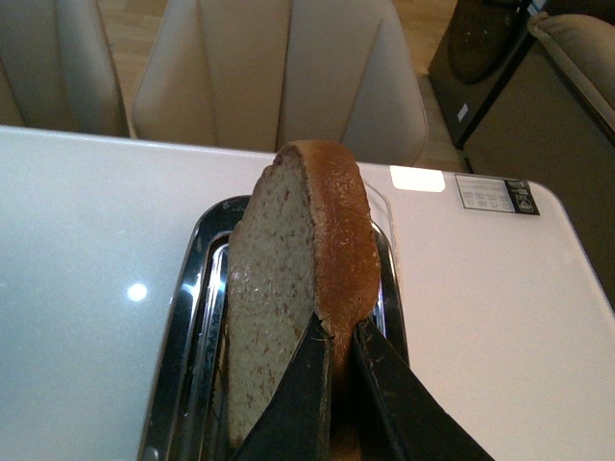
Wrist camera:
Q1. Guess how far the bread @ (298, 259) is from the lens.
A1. about 11.3 centimeters

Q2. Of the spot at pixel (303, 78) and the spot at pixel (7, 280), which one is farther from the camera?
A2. the spot at pixel (303, 78)

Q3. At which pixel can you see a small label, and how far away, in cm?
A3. (495, 192), 62.7 centimeters

